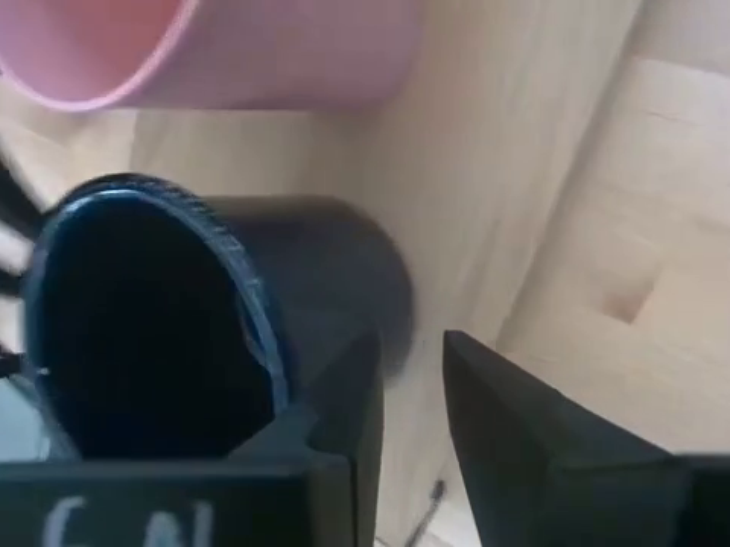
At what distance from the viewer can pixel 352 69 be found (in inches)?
5.94

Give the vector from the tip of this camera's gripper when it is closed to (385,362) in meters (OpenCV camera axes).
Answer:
(-0.004, 0.018, 0.095)

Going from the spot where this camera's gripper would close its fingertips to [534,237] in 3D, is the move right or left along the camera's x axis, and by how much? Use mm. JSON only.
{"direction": "right", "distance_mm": 46}

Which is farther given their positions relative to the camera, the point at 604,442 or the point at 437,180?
the point at 437,180

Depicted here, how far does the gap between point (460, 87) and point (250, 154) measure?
9.8 centimetres

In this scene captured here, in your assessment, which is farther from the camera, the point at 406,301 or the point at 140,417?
the point at 406,301

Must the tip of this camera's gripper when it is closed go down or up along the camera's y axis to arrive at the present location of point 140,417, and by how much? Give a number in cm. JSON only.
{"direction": "down", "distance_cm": 3.1}

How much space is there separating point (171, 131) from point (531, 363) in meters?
0.202

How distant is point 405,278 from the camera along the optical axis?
0.639 ft

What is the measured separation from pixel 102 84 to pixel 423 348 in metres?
0.138

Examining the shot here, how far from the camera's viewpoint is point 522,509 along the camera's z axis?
67mm

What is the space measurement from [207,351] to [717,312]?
19.1 centimetres

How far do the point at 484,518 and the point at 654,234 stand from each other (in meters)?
0.151

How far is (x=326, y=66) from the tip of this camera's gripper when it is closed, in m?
0.085

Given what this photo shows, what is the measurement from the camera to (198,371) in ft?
0.604

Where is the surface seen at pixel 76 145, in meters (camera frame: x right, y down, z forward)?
(-0.195, -0.087, 0.337)

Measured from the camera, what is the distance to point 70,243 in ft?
0.482

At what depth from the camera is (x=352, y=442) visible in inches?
2.40

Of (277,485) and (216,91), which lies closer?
(277,485)

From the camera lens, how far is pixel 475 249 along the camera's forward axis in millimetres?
180

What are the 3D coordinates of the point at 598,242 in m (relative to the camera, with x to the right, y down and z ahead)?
(0.094, -0.013, 0.198)

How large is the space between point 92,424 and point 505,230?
0.152m

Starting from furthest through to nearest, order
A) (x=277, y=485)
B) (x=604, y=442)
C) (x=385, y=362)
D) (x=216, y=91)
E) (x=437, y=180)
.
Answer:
(x=385, y=362), (x=437, y=180), (x=216, y=91), (x=604, y=442), (x=277, y=485)

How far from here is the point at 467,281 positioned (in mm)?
184

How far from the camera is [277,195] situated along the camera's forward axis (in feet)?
0.717

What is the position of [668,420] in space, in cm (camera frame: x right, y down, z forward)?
(12.2, 5.9, 19.5)

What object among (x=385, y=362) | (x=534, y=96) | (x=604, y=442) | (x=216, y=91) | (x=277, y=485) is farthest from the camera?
(x=385, y=362)
